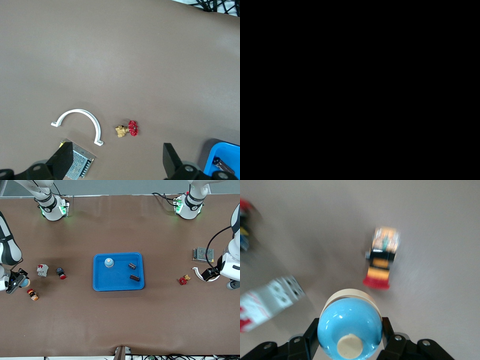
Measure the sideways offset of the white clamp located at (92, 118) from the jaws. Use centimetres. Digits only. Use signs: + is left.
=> 11
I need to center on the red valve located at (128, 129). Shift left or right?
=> right
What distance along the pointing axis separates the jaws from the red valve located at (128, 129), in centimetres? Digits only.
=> 34
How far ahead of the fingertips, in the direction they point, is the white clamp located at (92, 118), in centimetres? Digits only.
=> 36
